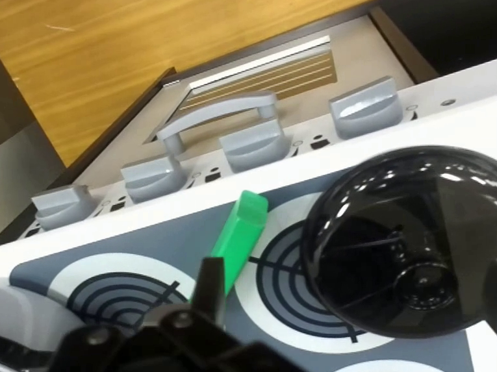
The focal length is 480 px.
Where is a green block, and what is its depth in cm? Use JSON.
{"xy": [243, 227], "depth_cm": 22.6}
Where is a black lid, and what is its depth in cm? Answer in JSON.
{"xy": [427, 213], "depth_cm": 23.8}
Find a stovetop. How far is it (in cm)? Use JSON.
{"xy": [125, 274], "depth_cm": 28.4}
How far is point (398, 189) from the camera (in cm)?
23.3
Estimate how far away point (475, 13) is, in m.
0.596
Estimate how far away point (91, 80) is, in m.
0.760
